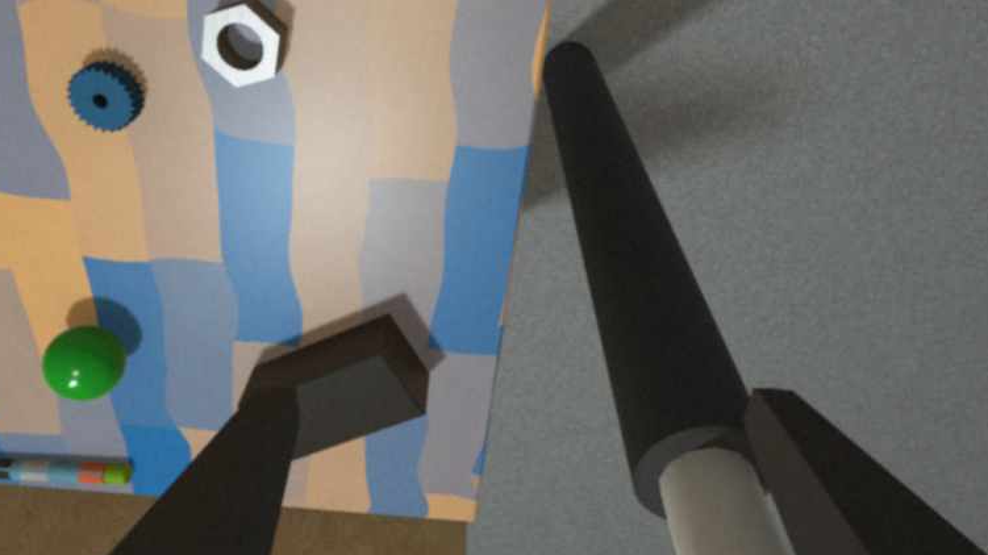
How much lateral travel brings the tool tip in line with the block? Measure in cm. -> 6.9 left
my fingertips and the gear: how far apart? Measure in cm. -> 30.2
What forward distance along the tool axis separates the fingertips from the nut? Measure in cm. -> 24.8
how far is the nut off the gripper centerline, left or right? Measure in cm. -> 11.3 left
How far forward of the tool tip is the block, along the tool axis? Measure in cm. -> 22.1
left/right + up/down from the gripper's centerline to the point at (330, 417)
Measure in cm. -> 8.1 left / 21.1 down
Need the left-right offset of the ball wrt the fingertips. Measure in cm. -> 21.3 left
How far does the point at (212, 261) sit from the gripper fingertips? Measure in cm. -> 32.5
